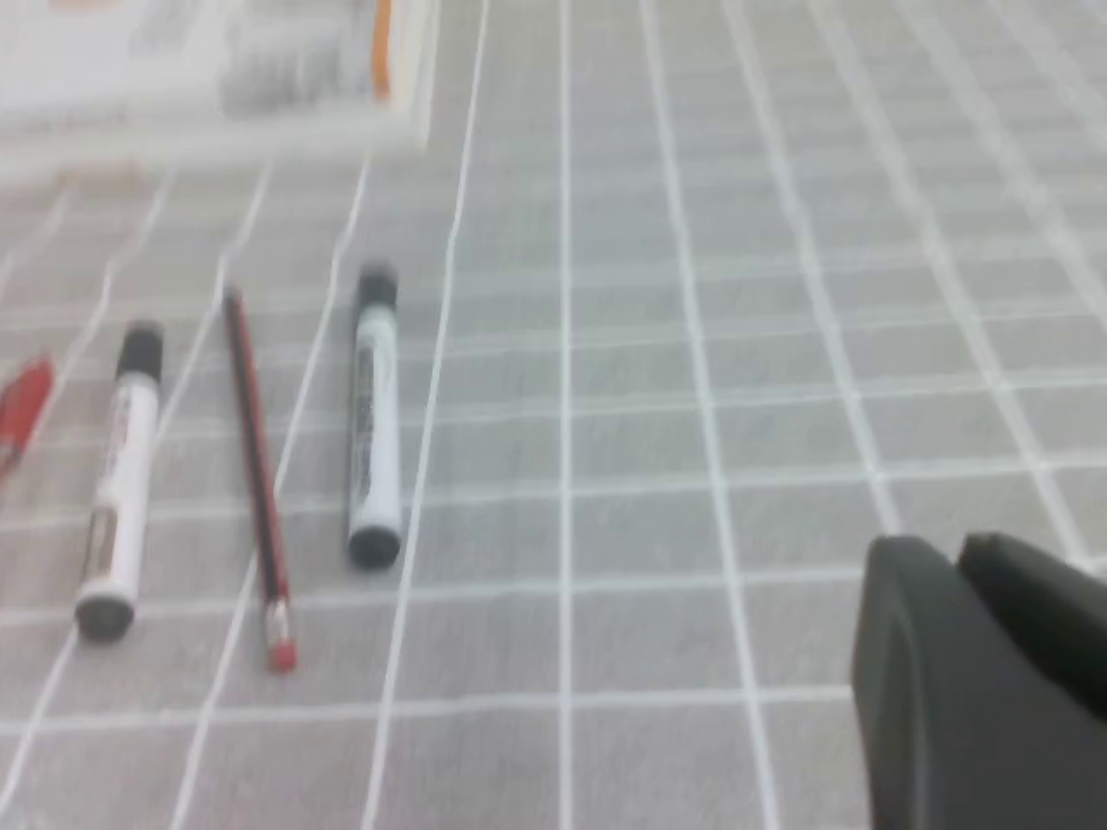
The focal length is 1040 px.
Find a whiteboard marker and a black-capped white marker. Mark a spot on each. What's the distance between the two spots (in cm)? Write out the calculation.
Whiteboard marker: pixel (116, 528), depth ≈ 31.7 cm
Black-capped white marker: pixel (374, 419), depth ≈ 34.4 cm
Difference across the image ≈ 8.0 cm
Depth difference = 34.4 - 31.7 = 2.7 cm
Straight-line distance = √(difference across the image² + depth difference²) = √(8.0² + 2.7²) = 8.4 cm
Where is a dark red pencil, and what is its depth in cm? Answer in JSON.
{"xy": [267, 523], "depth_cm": 32.8}
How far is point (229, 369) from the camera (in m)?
0.39
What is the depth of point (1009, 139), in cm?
46.6
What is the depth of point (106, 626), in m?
0.30
